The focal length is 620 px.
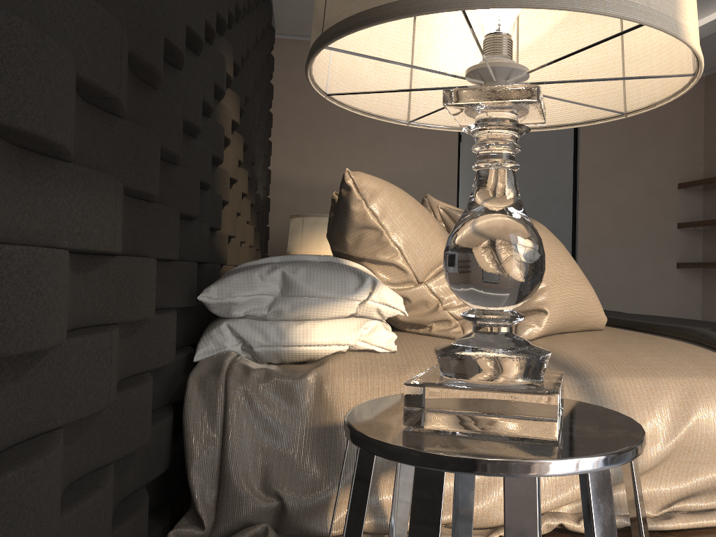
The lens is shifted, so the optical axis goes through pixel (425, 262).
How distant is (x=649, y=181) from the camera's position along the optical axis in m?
5.03

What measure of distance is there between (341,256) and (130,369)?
0.83 meters

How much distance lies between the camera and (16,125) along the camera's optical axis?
0.54 metres

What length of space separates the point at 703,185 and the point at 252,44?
3647 millimetres

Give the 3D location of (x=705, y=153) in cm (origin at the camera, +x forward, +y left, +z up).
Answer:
(510, -232, 90)

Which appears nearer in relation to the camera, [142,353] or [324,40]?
[324,40]

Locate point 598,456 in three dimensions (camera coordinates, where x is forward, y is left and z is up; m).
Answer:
(0.61, -0.17, -0.19)

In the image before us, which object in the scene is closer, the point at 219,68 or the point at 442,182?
the point at 219,68

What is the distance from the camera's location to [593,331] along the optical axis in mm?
1928

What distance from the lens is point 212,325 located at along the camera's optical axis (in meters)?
1.36

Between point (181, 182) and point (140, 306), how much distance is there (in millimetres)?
431

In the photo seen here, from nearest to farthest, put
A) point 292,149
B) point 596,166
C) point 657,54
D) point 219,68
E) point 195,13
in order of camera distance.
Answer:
point 657,54, point 195,13, point 219,68, point 292,149, point 596,166

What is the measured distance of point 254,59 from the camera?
290cm

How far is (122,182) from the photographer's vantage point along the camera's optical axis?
0.89 meters

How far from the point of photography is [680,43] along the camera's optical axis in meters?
0.75

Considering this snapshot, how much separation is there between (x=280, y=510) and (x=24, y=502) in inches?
25.1

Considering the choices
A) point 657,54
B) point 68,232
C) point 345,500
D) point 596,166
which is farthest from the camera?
point 596,166

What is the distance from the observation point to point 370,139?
463 centimetres

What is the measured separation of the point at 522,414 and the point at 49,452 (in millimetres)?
477

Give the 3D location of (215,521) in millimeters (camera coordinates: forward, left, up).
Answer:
(1112, 381, -469)

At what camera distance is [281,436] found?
1197mm

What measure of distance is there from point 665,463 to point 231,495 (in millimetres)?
907

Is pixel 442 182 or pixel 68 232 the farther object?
pixel 442 182
